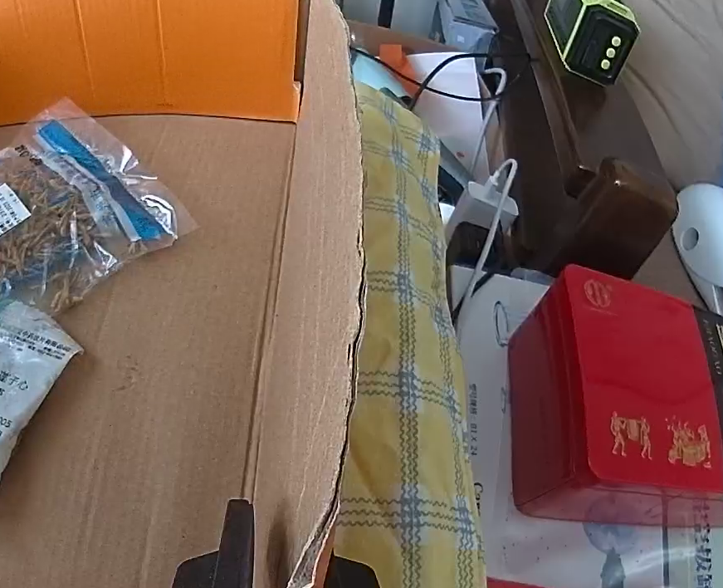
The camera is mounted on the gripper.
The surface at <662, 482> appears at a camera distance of 0.201 meters.
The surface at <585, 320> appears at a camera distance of 0.242 meters.
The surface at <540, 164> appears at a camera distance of 0.446 meters.
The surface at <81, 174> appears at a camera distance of 0.204 meters.
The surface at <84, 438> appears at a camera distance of 0.151 meters.
